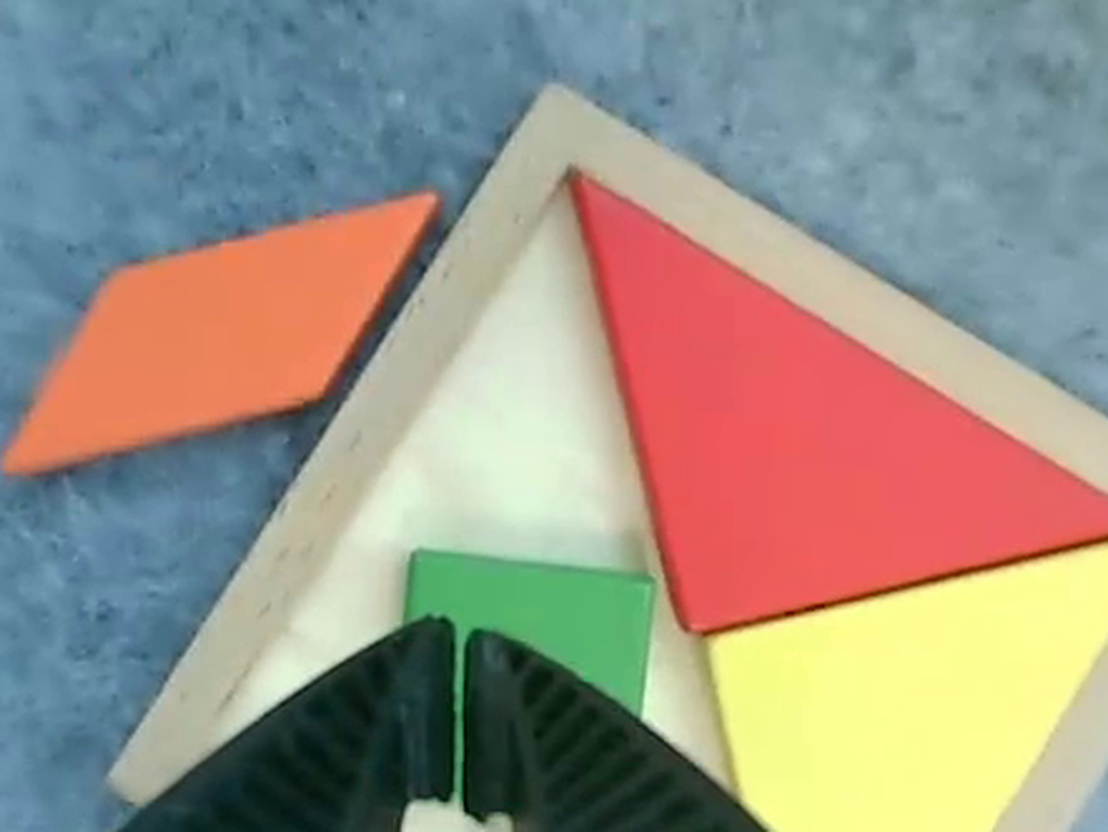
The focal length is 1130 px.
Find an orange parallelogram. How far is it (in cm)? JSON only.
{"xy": [216, 329], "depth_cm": 16.2}
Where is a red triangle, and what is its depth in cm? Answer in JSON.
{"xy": [805, 429], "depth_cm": 16.5}
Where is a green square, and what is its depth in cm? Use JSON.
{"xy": [542, 625], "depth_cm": 16.1}
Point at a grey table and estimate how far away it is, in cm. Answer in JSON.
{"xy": [6, 66], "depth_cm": 17.2}
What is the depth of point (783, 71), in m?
0.174
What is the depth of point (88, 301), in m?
0.171
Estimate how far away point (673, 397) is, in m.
0.164
